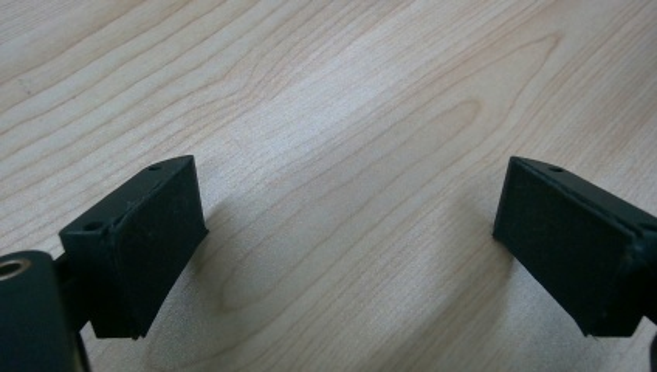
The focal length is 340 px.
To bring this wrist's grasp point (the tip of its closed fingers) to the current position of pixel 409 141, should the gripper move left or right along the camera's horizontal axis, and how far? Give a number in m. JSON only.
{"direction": "right", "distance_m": 0.022}

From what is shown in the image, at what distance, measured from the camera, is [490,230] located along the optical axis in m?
0.101

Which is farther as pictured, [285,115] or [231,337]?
[285,115]

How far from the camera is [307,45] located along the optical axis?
12.6cm

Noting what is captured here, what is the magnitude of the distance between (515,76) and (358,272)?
3.62 inches

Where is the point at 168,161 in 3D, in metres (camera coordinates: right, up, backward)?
(-0.040, 0.006, -0.083)

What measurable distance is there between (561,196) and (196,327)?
0.307ft

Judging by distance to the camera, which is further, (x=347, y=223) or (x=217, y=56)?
(x=217, y=56)

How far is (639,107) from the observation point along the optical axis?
0.389 feet

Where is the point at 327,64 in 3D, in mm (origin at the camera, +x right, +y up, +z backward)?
(0, 45, -123)

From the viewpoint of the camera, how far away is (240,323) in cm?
9.0

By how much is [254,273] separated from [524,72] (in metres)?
0.118

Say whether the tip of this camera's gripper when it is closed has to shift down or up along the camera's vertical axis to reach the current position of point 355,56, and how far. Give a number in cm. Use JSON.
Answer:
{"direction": "up", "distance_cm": 4.3}

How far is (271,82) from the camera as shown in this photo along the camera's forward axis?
0.392ft

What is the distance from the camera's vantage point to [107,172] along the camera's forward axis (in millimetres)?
105

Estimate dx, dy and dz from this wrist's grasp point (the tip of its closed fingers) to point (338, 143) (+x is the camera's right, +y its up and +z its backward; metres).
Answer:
(-0.001, 0.009, -0.003)

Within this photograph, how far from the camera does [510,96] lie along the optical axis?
11.9 cm

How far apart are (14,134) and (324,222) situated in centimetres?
10.6

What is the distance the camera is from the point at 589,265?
65 millimetres

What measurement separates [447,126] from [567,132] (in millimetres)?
42

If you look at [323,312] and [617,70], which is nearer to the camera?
[323,312]

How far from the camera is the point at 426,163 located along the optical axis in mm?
108

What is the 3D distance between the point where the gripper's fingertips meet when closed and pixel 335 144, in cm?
1.0

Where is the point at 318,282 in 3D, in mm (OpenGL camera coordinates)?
(-3, -27, -94)

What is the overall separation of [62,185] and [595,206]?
13.9cm
